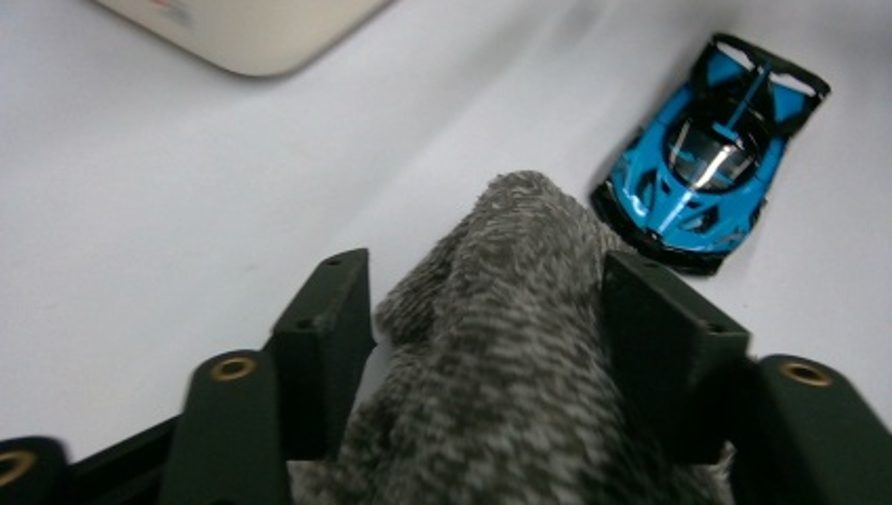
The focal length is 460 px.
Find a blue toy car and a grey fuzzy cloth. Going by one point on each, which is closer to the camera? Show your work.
Blue toy car: at (680, 196), depth ≈ 20.6 cm
Grey fuzzy cloth: at (493, 423), depth ≈ 7.4 cm
Depths: 7.4 < 20.6
Closer to the camera: grey fuzzy cloth
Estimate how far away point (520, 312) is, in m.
0.09
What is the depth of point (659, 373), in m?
0.08
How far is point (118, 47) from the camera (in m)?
0.24
